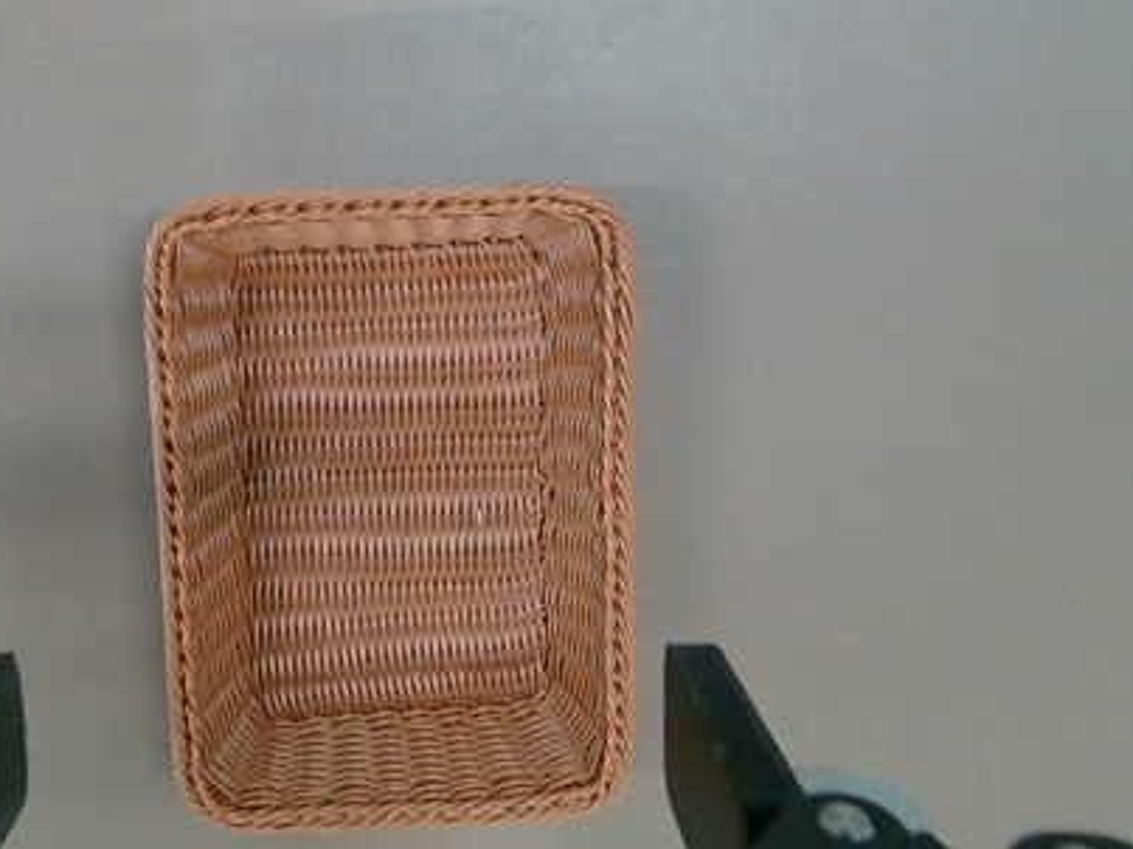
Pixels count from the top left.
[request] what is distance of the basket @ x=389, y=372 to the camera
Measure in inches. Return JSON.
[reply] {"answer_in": 23.8}
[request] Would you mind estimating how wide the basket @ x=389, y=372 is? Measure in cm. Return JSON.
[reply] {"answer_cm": 23.8}
